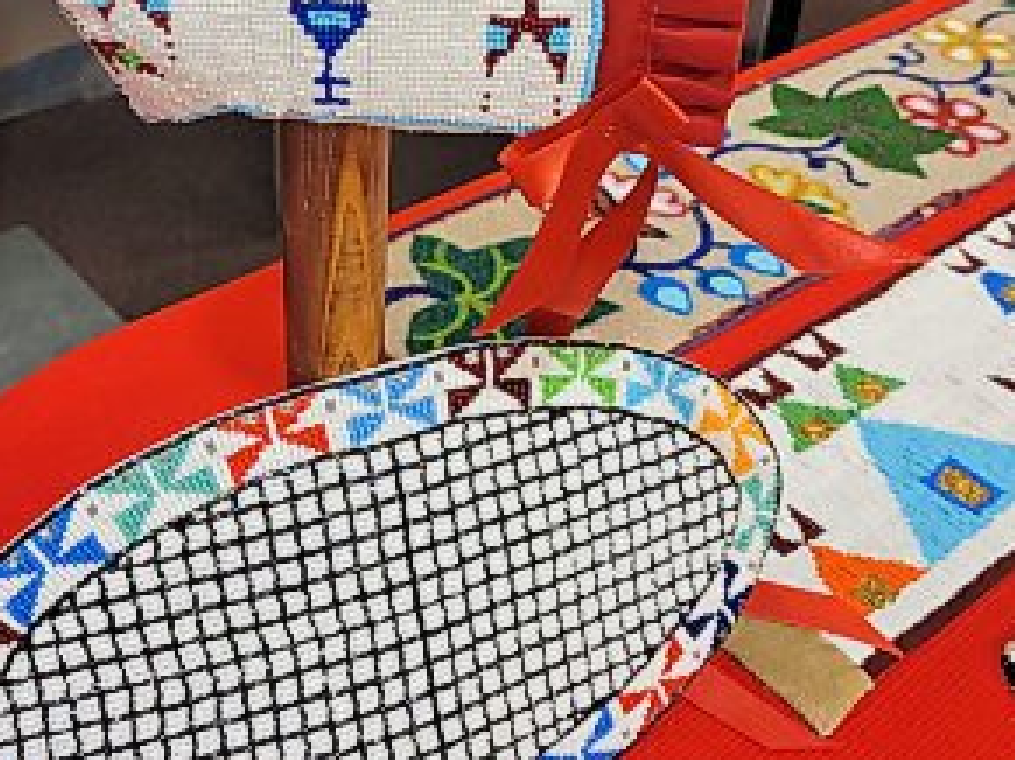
Depth of the beaded cradle board cover at pixel (344, 628) from the viewer?
A: 48.0 cm
B: 87.8 cm
A
What's the distance to the wooden display stand from the camera position?
A: 101.3 cm
B: 54.2 cm
C: 354.7 cm
D: 189.6 cm
B
Find the real distance, not the image one, between the beaded cradle board cover at pixel (344, 628) and the wooden display stand at pixel (334, 246).
A: 20.5 cm
B: 10.2 cm
C: 5.0 cm
D: 2.5 cm
B
In three-dimensional space, how far apart are the surface at (705, 744) and the surface at (376, 401)?
A: 34.4 cm
B: 17.7 cm
B
